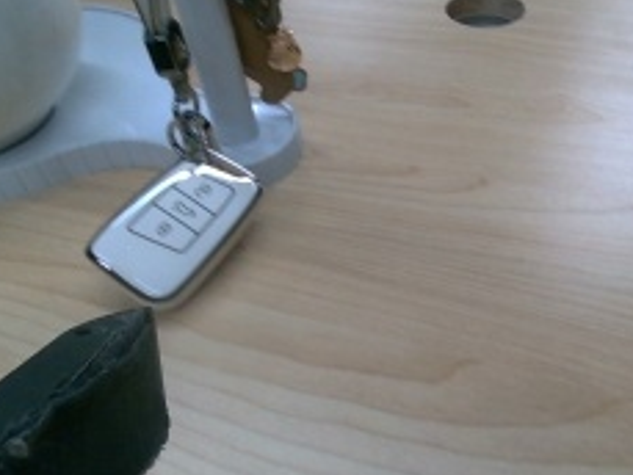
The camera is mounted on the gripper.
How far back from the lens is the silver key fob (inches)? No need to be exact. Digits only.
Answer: 9
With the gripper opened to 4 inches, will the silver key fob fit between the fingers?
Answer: Yes.
